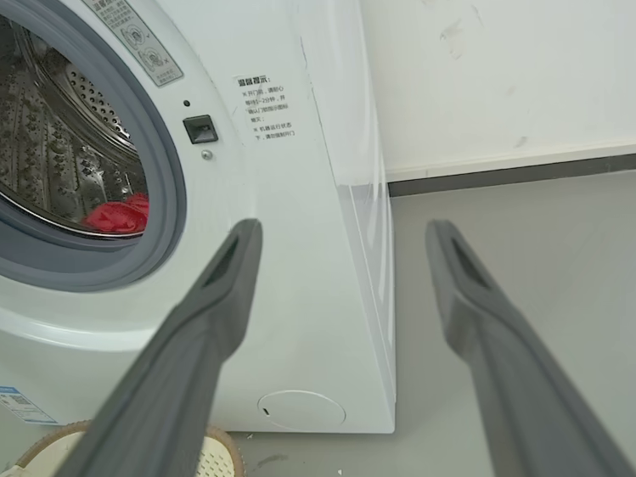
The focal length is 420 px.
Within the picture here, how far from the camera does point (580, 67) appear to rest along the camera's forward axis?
78.2 centimetres

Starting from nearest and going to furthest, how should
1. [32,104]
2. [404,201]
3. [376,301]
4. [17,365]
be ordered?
[376,301]
[17,365]
[32,104]
[404,201]

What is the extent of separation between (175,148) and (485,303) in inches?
12.74

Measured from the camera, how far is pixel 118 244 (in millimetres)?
534

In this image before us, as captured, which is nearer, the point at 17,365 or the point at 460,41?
the point at 17,365

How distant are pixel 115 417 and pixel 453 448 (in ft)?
1.98

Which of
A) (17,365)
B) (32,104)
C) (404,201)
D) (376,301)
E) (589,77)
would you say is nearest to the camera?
(376,301)

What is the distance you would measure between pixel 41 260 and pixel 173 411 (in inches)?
20.77

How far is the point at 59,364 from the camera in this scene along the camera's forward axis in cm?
57.5

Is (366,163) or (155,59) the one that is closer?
(155,59)

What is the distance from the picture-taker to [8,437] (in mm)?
755

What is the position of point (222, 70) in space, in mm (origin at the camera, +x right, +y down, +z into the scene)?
(-66, -115, 281)

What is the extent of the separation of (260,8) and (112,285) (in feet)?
1.17

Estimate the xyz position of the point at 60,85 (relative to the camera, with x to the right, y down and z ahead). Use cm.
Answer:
(-46.5, -27.7, 75.1)

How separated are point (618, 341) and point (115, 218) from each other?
748mm

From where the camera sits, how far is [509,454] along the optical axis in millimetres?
66

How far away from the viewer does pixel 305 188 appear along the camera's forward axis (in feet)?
1.10

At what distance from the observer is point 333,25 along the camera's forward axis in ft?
1.27

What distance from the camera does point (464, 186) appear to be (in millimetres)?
1004

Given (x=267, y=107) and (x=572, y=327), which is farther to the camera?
(x=572, y=327)

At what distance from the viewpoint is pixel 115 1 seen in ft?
0.92

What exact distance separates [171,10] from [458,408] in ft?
1.97

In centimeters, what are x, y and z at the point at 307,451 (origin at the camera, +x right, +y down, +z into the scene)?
(-1.4, 30.1, 61.8)
